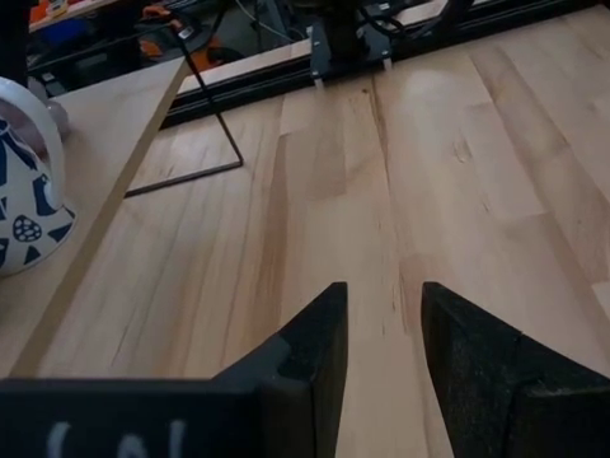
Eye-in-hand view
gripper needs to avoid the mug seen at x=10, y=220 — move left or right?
right
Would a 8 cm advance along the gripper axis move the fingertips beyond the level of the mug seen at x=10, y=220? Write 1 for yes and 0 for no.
0
